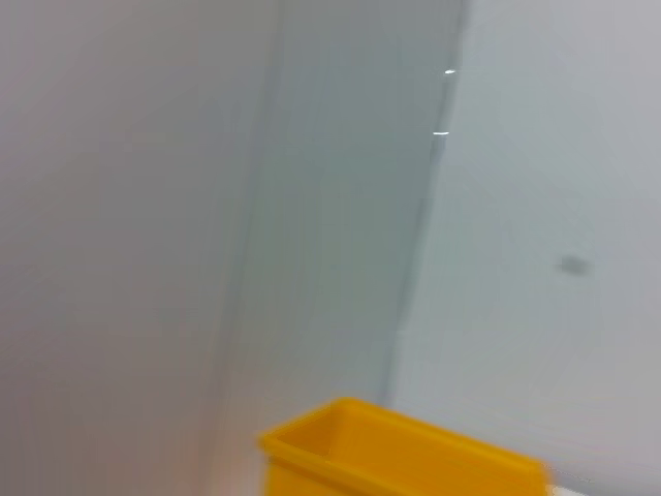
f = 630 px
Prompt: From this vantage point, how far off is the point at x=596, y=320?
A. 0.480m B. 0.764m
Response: B.

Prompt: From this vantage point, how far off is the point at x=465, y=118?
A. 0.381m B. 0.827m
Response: B.

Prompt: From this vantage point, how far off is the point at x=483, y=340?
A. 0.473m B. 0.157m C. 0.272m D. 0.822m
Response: D.

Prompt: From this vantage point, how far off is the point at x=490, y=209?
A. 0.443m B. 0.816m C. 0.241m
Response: B.

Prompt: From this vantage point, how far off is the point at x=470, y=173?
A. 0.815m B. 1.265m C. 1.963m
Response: A.

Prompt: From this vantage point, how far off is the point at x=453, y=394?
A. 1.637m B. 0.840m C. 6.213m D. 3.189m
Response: B.

